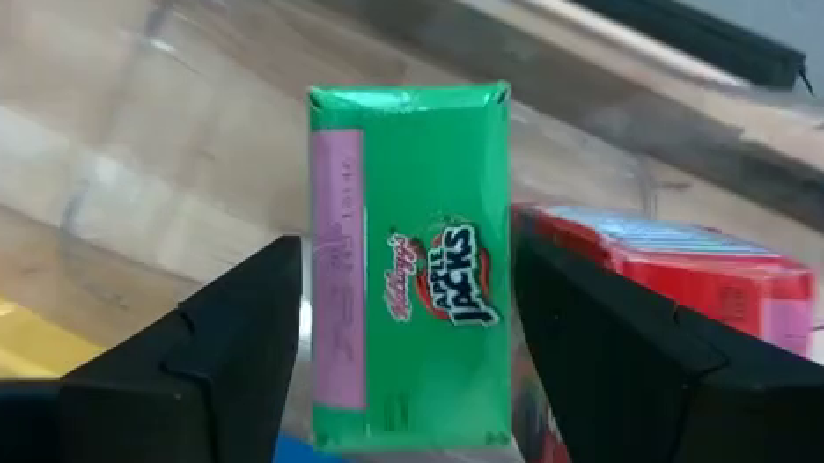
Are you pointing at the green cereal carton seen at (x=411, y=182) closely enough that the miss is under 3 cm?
Yep

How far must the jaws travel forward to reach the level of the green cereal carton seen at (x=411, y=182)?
Approximately 0.6 cm.

